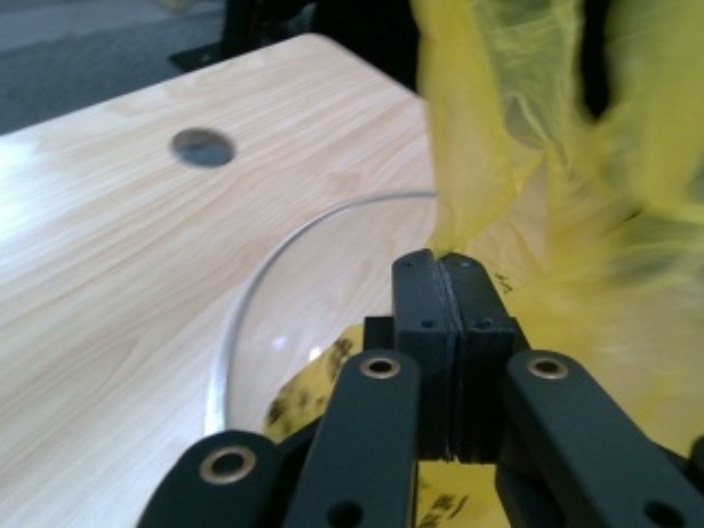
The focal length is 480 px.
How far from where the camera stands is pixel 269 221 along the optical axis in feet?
1.180

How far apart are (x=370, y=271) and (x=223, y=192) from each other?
0.126m

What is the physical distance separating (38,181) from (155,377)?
6.53 inches

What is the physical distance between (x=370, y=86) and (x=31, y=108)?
1133mm

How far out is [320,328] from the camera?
31.1 cm

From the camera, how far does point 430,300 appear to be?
90 mm

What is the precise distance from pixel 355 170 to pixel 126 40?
1481mm

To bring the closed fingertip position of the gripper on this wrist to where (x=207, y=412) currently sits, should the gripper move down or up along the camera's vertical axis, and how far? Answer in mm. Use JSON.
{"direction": "down", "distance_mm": 73}

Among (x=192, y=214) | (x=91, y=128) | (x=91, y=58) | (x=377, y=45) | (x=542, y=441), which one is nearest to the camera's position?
(x=542, y=441)

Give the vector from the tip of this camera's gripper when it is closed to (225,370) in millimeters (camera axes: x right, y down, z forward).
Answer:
(-91, 55, 168)

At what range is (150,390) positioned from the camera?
26.2 cm

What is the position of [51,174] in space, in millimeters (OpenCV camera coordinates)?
(-201, -60, 336)

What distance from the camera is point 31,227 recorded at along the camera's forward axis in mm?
307

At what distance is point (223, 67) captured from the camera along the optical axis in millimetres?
470

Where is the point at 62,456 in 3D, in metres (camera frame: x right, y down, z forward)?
(-0.135, 0.091, 0.234)

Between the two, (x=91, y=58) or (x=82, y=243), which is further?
(x=91, y=58)

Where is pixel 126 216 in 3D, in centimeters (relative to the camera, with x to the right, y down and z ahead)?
(-14.9, -3.2, 32.9)

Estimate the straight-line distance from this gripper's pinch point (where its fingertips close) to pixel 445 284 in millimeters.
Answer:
13

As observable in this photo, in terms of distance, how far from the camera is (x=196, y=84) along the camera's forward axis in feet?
1.447

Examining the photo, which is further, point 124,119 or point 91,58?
point 91,58

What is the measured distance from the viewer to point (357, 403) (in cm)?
6.3

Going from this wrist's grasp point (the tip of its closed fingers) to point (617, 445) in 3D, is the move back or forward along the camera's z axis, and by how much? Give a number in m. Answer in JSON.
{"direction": "back", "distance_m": 0.059}

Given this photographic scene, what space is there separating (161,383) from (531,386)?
0.242 m

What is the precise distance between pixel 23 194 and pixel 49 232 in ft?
0.121

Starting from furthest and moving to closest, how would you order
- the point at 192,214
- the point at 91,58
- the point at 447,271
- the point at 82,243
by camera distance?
the point at 91,58
the point at 192,214
the point at 82,243
the point at 447,271

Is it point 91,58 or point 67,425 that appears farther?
point 91,58

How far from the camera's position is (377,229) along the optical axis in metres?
0.382
